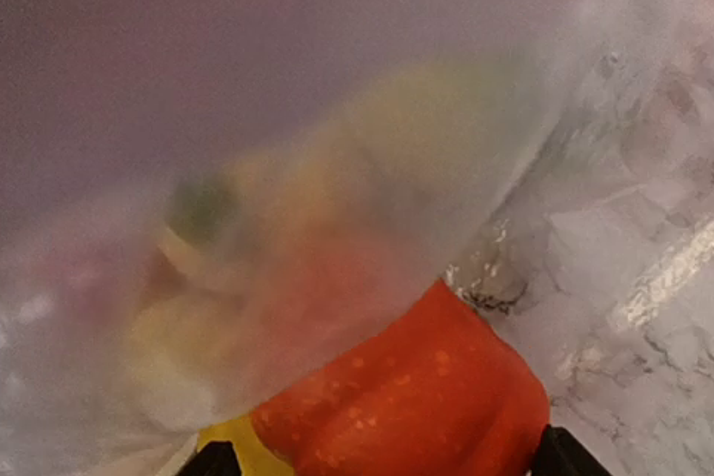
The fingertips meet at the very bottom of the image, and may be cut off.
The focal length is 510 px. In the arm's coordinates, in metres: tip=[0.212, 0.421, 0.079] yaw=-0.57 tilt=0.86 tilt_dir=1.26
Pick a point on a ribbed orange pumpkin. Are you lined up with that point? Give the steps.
Ribbed orange pumpkin: pixel (408, 439)
Where the gripper would land if lowered straight down: (387, 457)
Offset right in the image ~ 0.008 m
Offset up in the image ~ 0.005 m
Image right, in the arm's axes = (cos(yaw), sin(yaw)) = (cos(-0.57), sin(-0.57)) = (0.842, -0.540)
Image up, in the arm's axes = (-sin(yaw), cos(yaw)) = (0.540, 0.842)
Move = offset right * image right + offset up * image up = 0.008 * (0.842, -0.540) + 0.005 * (0.540, 0.842) = (0.009, 0.000) m
Goal = tip + move = (0.212, 0.421) + (0.009, 0.000) = (0.221, 0.421) m
Length of the move = sqrt(0.009**2 + 0.000**2) = 0.009 m
Lined up (within 0.02 m)? 0.009 < 0.02, so yes
